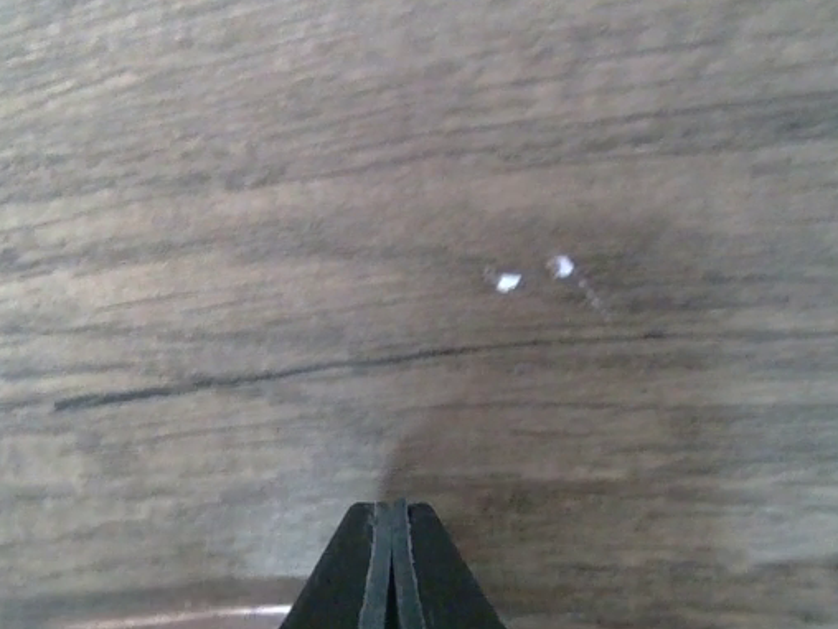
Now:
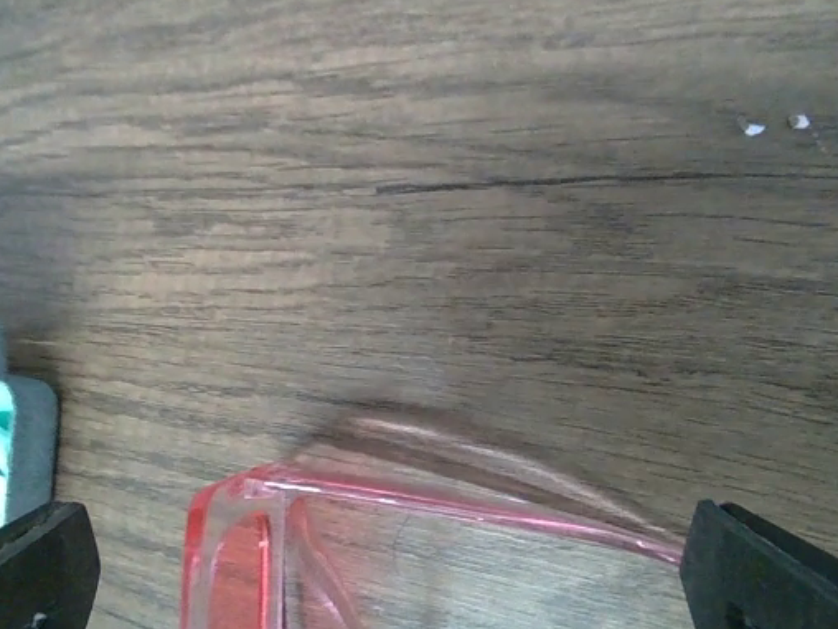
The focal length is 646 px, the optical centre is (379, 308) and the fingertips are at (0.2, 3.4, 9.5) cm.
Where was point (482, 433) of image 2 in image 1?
out of view
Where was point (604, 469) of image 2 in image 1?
out of view
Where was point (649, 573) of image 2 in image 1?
out of view
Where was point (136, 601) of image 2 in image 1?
out of view
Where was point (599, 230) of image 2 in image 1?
[343, 437]
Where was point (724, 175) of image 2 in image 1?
[483, 348]
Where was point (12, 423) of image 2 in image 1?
out of view
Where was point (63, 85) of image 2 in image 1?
out of view
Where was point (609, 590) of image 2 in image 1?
out of view
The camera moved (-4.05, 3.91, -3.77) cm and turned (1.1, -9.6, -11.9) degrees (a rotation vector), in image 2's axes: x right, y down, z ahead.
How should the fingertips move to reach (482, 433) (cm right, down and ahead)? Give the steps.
Match in image 1: out of view, so can't triangulate
Depth ≈ 14.6 cm
Right of the camera = (x - centre x) × depth / focal length = (482 - 379) × 14.6 / 646 = 2.3 cm
Down from the camera = (y - centre y) × depth / focal length = (433 - 308) × 14.6 / 646 = 2.8 cm
Offset = (right, down, depth) - fingertips = (2.3, 2.8, 14.6) - (0.2, 3.4, 9.5) = (2.1, -0.6, 5.1) cm
Between the fingers? no
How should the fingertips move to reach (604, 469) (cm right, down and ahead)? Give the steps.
Match in image 1: out of view, so can't triangulate
Depth ≈ 13.4 cm
Right of the camera = (x - centre x) × depth / focal length = (604 - 379) × 13.4 / 646 = 4.7 cm
Down from the camera = (y - centre y) × depth / focal length = (469 - 308) × 13.4 / 646 = 3.3 cm
Offset = (right, down, depth) - fingertips = (4.7, 3.3, 13.4) - (0.2, 3.4, 9.5) = (4.5, -0.1, 3.9) cm
Between the fingers? no
